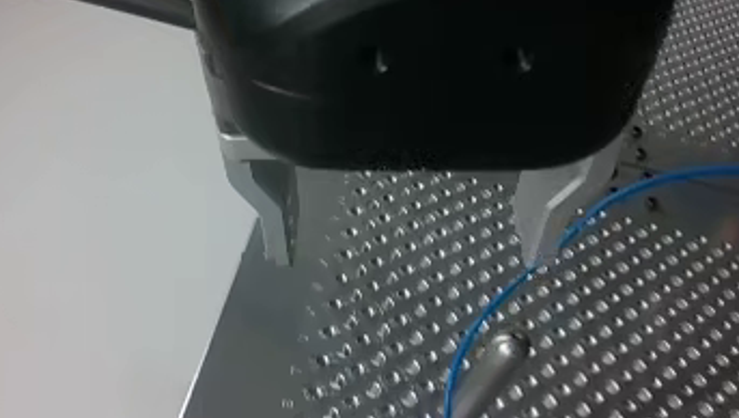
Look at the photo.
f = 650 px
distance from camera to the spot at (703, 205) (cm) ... 52.9
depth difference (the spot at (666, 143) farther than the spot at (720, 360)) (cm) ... 15.1
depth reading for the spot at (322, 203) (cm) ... 44.2
